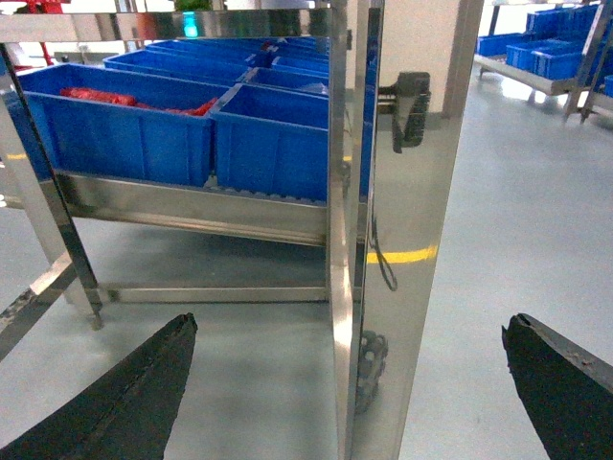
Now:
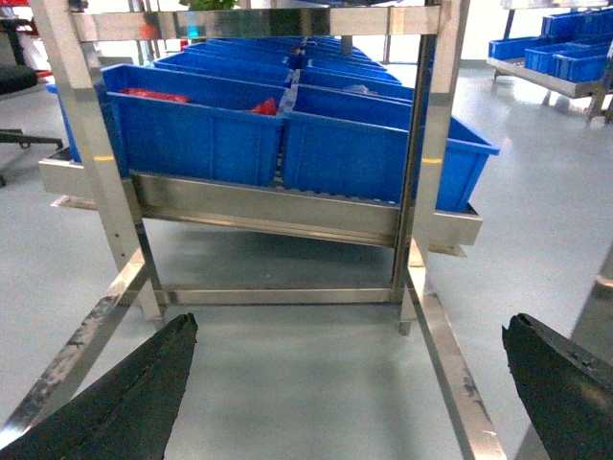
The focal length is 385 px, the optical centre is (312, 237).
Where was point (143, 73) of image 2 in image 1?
[87, 72]
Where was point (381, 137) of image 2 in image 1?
[311, 137]
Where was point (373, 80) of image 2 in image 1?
hidden
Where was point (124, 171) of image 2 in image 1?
[44, 170]
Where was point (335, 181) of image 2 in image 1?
[268, 181]
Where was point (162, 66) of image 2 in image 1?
[112, 65]
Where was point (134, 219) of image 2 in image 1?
[57, 218]
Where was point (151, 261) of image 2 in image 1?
[83, 260]
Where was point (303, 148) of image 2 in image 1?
[232, 148]
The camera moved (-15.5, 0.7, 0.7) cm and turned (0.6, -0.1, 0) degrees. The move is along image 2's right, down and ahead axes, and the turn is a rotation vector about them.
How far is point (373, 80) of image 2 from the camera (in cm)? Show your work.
In image 1: hidden, so can't triangulate
Depth by eye ≈ 153.8 cm
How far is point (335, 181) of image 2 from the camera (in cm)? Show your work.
In image 1: (268, 181)
Lens distortion: small
Without the rotation = (268, 181) rotated by (-0.6, 0.1, 0) degrees = (269, 185)
Shift in x = 269 − 335 = -66 px
Pixels from centre = 269 − 312 = -43 px
Depth = (focal length × move right − pixels from centre × move ahead) ÷ shift = (385 × (-15.5) − (-43) × 0.7) ÷ (-66) = (-5967.5 − (-30.1)) ÷ (-66) = -5937.4 ÷ (-66) = 90.0 cm
